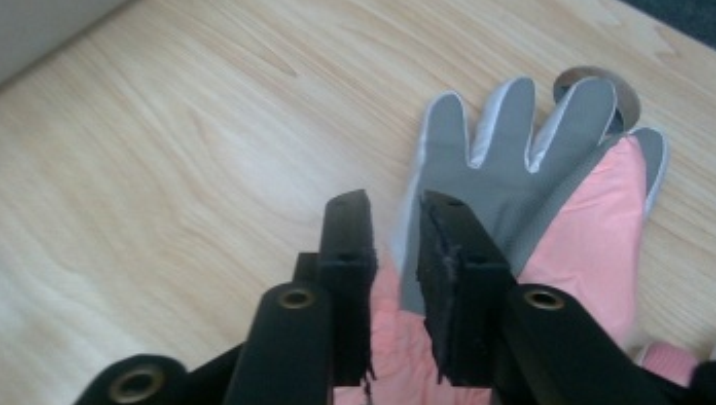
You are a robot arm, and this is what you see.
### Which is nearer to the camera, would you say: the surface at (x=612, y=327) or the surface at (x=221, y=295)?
surface at (x=612, y=327)

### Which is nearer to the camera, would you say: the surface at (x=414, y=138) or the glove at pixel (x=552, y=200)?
glove at pixel (x=552, y=200)

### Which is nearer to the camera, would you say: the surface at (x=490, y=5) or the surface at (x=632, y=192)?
surface at (x=632, y=192)

